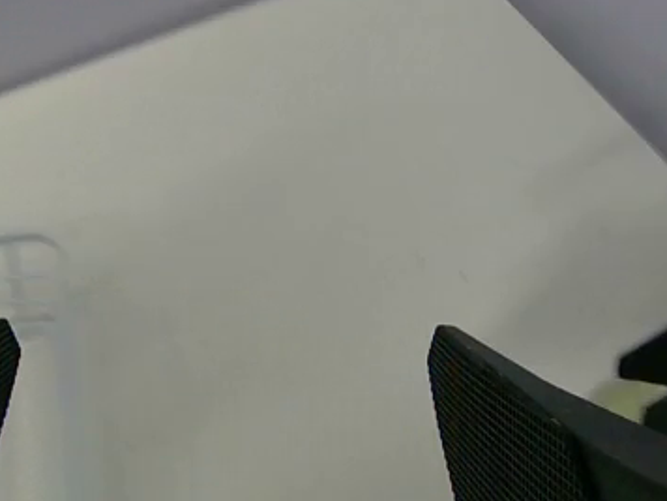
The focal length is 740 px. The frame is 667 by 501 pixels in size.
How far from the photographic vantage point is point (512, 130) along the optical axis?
692 mm

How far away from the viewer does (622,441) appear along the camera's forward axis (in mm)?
93

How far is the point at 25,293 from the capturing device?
501 millimetres

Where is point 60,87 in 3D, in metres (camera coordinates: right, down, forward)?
(-0.225, -0.135, 0.584)

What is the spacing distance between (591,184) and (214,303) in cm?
36.4

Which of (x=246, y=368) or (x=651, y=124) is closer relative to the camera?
(x=246, y=368)

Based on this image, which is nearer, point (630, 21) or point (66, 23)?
point (66, 23)

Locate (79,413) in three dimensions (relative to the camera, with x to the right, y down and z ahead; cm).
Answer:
(-17.0, 10.9, 47.4)

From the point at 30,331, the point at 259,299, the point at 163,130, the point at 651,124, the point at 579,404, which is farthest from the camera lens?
the point at 651,124

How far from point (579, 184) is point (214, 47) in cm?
34.8

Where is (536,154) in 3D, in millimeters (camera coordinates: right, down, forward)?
(181, -86, 686)

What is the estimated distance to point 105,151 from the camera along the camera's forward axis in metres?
0.569

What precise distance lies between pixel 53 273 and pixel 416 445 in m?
0.288

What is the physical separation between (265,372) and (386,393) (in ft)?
0.296

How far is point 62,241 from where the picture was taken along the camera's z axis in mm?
526

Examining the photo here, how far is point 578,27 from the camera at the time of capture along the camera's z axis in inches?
31.09

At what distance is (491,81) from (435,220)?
0.575 feet

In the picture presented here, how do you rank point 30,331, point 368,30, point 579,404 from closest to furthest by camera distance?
point 579,404
point 30,331
point 368,30

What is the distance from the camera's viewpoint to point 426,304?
58.3cm

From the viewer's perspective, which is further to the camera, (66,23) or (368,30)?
(368,30)

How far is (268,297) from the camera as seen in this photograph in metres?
0.550

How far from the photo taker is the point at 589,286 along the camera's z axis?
632mm

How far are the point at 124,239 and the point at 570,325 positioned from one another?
0.358 m
